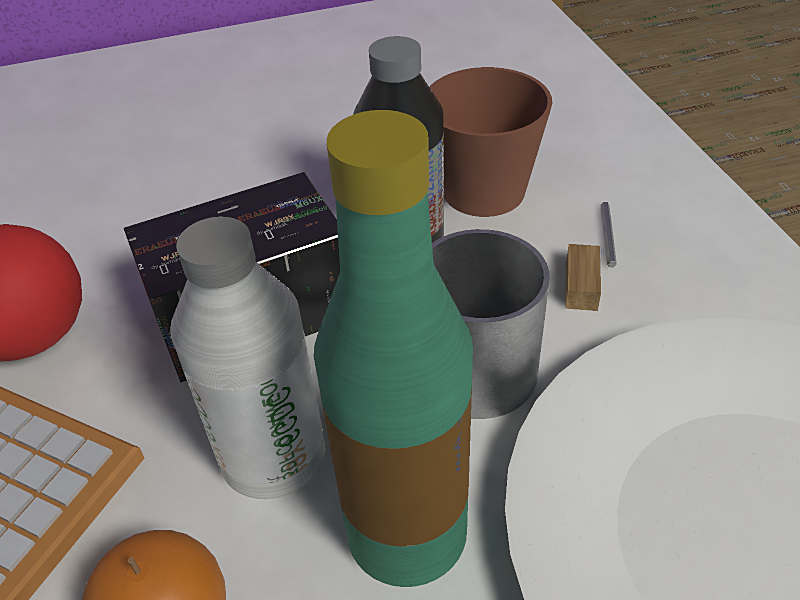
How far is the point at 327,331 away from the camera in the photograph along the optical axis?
284 millimetres

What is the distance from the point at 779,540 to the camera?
15.04 inches

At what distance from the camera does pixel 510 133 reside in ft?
1.656

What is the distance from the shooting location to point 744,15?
2584 mm

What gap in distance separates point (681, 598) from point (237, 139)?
46.9 cm

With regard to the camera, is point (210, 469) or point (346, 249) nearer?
point (346, 249)

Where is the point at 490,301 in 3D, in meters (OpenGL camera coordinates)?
(0.053, -0.001, -0.471)

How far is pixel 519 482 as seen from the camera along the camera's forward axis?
0.390m

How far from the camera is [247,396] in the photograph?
35.4cm

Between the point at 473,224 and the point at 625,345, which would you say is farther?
the point at 473,224

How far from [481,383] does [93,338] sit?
0.249m

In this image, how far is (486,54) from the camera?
729mm

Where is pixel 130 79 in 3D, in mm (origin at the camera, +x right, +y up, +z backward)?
(-244, 200, -725)

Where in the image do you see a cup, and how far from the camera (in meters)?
(490,159), 0.520 meters

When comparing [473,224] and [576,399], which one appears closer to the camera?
[576,399]

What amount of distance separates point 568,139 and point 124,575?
45.6 centimetres

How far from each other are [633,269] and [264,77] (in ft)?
1.251

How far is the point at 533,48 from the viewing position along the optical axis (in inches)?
28.84
